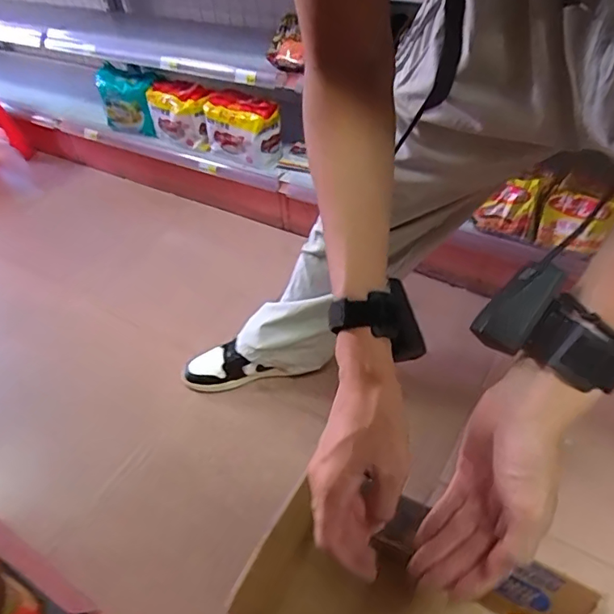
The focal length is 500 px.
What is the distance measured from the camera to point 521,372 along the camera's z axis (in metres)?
0.365

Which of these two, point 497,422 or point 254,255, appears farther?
point 254,255

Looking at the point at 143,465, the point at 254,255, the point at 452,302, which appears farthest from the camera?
the point at 254,255

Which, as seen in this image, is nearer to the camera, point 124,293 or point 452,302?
point 452,302

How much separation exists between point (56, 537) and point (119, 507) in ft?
0.329

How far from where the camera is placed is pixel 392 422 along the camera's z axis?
36.1 cm

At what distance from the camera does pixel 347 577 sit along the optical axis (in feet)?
2.555

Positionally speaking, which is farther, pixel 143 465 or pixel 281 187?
pixel 281 187

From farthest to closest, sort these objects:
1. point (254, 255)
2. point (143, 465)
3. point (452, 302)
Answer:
point (254, 255) → point (452, 302) → point (143, 465)

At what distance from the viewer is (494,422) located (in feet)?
1.206

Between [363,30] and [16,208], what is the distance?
1.700 meters

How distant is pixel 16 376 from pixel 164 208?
0.598 m

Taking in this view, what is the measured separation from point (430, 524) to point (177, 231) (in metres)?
1.228

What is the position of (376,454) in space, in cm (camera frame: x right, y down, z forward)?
(4.9, 10.4, 35.4)

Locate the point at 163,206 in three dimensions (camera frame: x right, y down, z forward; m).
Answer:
(-0.427, -0.299, 1.498)

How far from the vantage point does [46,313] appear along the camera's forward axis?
1.364m

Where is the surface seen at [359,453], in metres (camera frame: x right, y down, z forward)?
(0.037, 0.104, 0.356)

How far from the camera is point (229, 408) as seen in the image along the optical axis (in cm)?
98.0

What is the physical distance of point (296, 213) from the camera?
51.03 inches

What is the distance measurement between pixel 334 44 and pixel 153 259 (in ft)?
3.920

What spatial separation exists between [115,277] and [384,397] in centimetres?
124.2

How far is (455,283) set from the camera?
3.815ft

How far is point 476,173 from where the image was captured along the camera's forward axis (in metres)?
0.642
